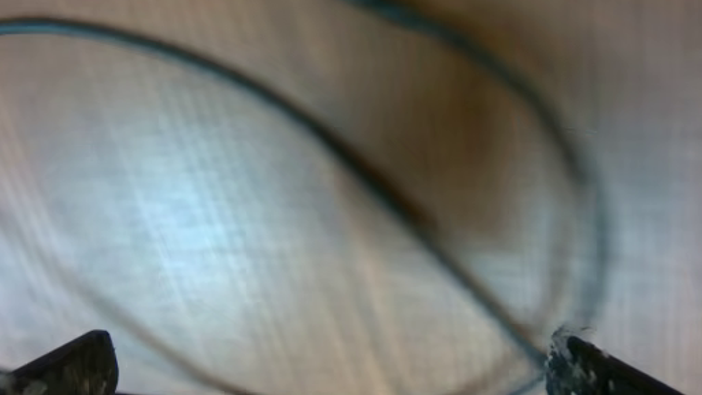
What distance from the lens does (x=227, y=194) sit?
0.15 metres

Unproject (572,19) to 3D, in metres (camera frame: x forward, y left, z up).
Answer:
(0.121, -0.060, 0.048)

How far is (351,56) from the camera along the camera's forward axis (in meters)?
0.13

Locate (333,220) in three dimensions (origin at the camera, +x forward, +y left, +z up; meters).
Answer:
(0.150, 0.006, -0.008)

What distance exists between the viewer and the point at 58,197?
164 mm

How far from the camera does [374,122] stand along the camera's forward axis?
0.451 ft

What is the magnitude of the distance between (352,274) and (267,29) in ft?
0.28

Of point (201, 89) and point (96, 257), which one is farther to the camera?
point (96, 257)

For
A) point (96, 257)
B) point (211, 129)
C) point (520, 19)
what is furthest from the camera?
point (96, 257)

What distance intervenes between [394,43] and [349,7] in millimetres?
17

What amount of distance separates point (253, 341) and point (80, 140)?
0.10 m

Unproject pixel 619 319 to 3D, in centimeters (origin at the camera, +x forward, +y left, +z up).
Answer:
(14.5, -8.6, -3.9)

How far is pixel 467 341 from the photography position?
15.6 centimetres

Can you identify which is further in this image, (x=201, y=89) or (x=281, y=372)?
(x=281, y=372)

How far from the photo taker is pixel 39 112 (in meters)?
0.15

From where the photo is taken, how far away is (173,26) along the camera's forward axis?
138mm

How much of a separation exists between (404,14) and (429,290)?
0.290 ft

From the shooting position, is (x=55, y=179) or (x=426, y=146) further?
(x=55, y=179)

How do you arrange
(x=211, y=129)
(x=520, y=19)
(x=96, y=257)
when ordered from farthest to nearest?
(x=96, y=257) > (x=211, y=129) > (x=520, y=19)

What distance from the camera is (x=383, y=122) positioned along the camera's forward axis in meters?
0.14

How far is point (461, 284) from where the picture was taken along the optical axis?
5.90 inches

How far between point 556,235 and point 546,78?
4.8 centimetres

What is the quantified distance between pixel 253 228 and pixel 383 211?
0.05 metres
